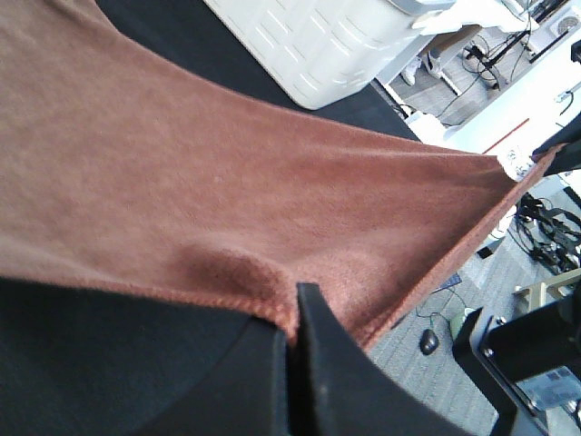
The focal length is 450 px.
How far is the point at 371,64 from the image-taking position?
2.132 feet

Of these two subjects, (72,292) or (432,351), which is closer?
(72,292)

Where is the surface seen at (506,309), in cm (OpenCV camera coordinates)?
(110.7, 56.5, 230.1)

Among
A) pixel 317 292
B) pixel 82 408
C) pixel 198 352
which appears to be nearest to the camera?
pixel 317 292

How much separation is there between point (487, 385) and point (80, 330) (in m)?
0.43

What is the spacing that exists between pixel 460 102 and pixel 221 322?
361.9 cm

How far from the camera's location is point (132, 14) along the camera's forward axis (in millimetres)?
558

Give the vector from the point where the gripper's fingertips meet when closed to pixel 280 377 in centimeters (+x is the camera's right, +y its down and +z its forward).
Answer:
(-0.1, -0.1, -4.4)

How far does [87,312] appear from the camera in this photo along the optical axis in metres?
0.33

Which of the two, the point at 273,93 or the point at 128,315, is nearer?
the point at 128,315

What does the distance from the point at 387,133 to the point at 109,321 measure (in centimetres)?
56.8

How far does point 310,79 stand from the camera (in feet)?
2.06

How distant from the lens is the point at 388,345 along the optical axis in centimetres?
151.2

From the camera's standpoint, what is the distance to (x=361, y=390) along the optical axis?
0.07 meters

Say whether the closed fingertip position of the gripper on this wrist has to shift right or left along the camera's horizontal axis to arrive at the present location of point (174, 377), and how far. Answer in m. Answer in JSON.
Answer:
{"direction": "left", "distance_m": 0.084}

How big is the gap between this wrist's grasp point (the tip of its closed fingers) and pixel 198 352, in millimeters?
258

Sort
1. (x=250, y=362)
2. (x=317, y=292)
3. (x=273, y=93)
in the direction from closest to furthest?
(x=250, y=362) < (x=317, y=292) < (x=273, y=93)

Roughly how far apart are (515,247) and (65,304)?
288.7cm

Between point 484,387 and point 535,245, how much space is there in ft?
8.97

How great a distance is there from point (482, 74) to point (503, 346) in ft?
13.98

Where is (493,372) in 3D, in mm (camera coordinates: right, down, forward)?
(227, 194, 502)

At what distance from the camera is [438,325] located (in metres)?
1.72

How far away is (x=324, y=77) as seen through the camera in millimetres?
624

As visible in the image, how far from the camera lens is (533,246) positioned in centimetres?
288.2

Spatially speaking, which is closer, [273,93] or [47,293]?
[47,293]

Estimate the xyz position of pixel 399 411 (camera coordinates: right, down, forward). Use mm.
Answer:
(16, 30, 64)

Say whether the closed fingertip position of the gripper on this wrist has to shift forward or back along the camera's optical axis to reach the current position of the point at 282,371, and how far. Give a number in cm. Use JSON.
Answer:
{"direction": "back", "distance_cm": 4.1}
